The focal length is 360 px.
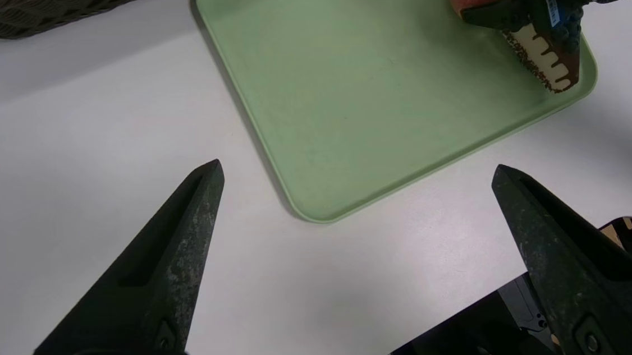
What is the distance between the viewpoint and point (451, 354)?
0.417 m

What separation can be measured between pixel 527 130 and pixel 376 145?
0.175 metres

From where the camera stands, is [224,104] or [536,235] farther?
[224,104]

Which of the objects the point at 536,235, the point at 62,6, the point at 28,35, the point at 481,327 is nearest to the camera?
the point at 536,235

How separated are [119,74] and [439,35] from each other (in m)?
0.325

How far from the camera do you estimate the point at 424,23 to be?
1.274 feet

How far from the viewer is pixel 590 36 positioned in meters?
0.415

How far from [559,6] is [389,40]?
15.3 cm

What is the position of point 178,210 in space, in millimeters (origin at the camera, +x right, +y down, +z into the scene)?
(-37, 9, 98)

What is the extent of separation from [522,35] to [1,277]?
543 millimetres

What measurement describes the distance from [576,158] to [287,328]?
1.201 feet

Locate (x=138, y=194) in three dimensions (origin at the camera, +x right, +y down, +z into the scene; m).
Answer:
(-0.162, 0.016, 0.336)

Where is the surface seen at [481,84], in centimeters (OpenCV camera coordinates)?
(18.1, -10.1, 38.9)

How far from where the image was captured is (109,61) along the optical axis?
34.6 centimetres

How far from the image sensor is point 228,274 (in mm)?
338

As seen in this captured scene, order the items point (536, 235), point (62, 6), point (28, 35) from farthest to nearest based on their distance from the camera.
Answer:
point (28, 35)
point (62, 6)
point (536, 235)

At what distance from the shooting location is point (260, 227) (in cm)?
34.6

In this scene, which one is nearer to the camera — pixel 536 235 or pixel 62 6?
pixel 536 235

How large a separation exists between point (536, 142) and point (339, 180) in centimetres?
22.7

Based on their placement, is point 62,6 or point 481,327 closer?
point 62,6

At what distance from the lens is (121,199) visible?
13.15 inches

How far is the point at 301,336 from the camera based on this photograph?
340 millimetres

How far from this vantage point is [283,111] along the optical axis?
360 millimetres
